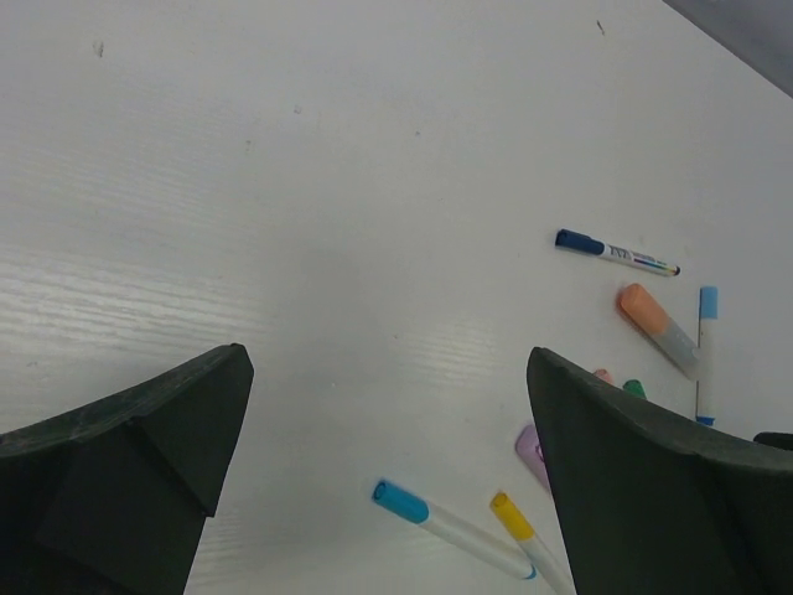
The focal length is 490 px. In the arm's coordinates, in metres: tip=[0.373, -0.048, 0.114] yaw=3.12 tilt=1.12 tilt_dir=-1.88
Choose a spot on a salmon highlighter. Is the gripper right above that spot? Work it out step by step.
Salmon highlighter: at (637, 303)
Where the gripper would land: (288, 362)
Gap right in the image ≈ 0.257 m
Gap up in the image ≈ 0.049 m
Image right, in the arm's axes = (cos(yaw), sin(yaw)) = (cos(3.12), sin(3.12)) = (-1.000, 0.022)
Image up, in the arm's axes = (-sin(yaw), cos(yaw)) = (-0.022, -1.000)
Move = gap right × image right + gap up × image up = 0.257 × (-1.000, 0.022) + 0.049 × (-0.022, -1.000) = (-0.258, -0.043) m
Goal = tip + move = (0.373, -0.048) + (-0.258, -0.043) = (0.115, -0.091) m
Distance to move = √((-0.258)² + (-0.043)²) = 0.262 m
Lined up (within 0.02 m)? 0.262 ≥ 0.02, so no
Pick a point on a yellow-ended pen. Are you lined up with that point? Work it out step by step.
Yellow-ended pen: at (502, 507)
Where the gripper would land: (288, 362)
Gap right in the image ≈ 0.133 m
Gap up in the image ≈ -0.085 m
Image right, in the arm's axes = (cos(yaw), sin(yaw)) = (cos(3.12), sin(3.12)) = (-1.000, 0.022)
Image up, in the arm's axes = (-sin(yaw), cos(yaw)) = (-0.022, -1.000)
Move = gap right × image right + gap up × image up = 0.133 × (-1.000, 0.022) + (-0.085) × (-0.022, -1.000) = (-0.131, 0.088) m
Goal = tip + move = (0.373, -0.048) + (-0.131, 0.088) = (0.242, 0.040) m
Distance to move = √((-0.131)² + 0.088²) = 0.158 m
Lined up (within 0.02 m)? 0.158 ≥ 0.02, so no
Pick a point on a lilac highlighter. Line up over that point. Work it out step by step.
Lilac highlighter: at (527, 446)
Where the gripper would land: (288, 362)
Gap right in the image ≈ 0.157 m
Gap up in the image ≈ -0.051 m
Image right, in the arm's axes = (cos(yaw), sin(yaw)) = (cos(3.12), sin(3.12)) = (-1.000, 0.022)
Image up, in the arm's axes = (-sin(yaw), cos(yaw)) = (-0.022, -1.000)
Move = gap right × image right + gap up × image up = 0.157 × (-1.000, 0.022) + (-0.051) × (-0.022, -1.000) = (-0.156, 0.054) m
Goal = tip + move = (0.373, -0.048) + (-0.156, 0.054) = (0.217, 0.006) m
Distance to move = √((-0.156)² + 0.054²) = 0.165 m
Lined up before the move (within 0.02 m)? 0.165 ≥ 0.02, so no
